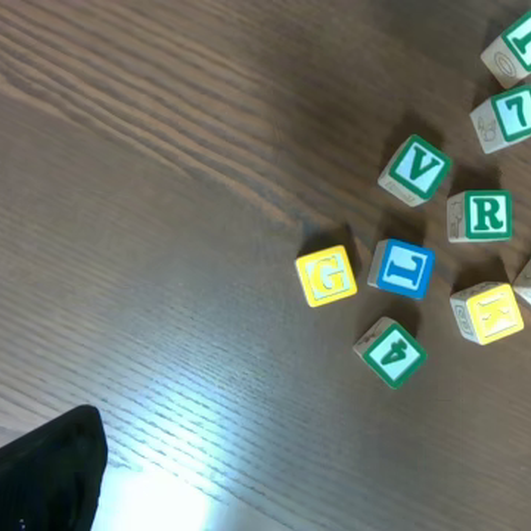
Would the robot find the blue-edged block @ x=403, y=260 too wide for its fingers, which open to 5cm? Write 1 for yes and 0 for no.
0

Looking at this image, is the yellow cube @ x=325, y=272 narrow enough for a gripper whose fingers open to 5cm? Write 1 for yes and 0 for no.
1

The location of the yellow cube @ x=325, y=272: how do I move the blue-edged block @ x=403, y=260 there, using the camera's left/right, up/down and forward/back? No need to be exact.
5cm left / 1cm down / 0cm back

